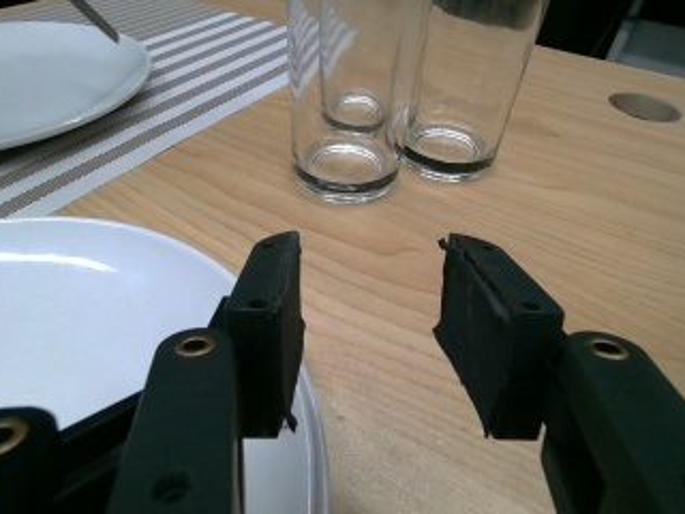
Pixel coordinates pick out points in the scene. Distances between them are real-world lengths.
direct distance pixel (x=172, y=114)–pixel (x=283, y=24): 20.3 cm
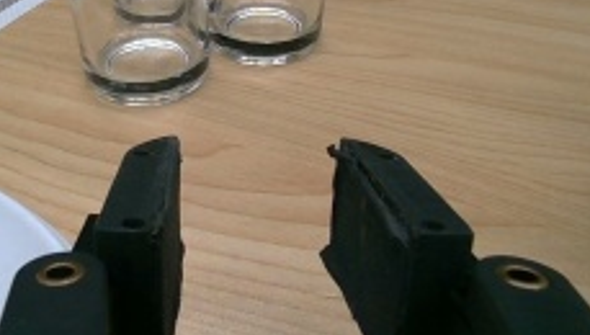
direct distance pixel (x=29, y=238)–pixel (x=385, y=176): 10.5 cm
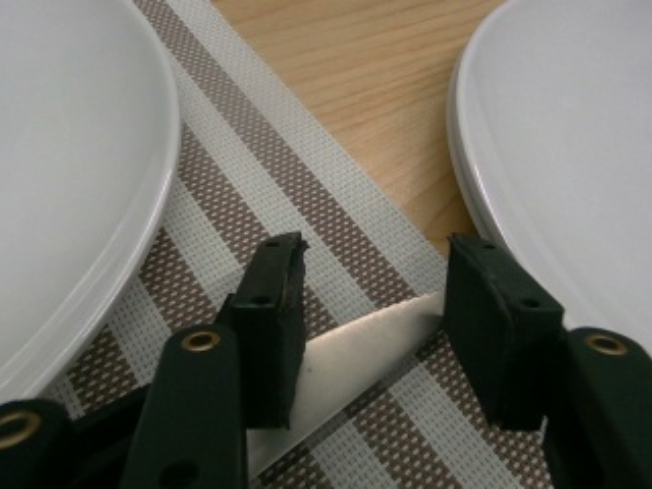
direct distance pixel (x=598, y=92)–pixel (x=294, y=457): 16.8 cm
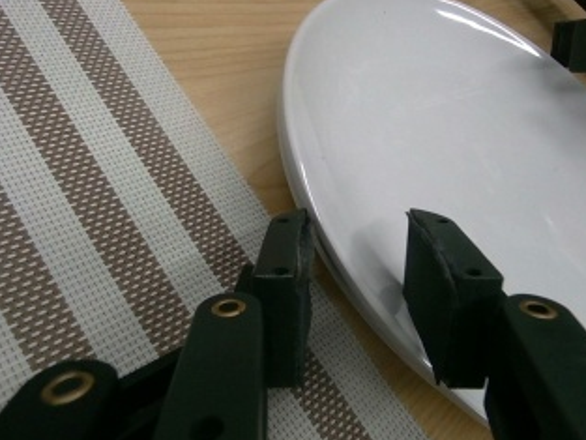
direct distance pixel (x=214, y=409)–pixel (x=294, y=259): 3.4 cm
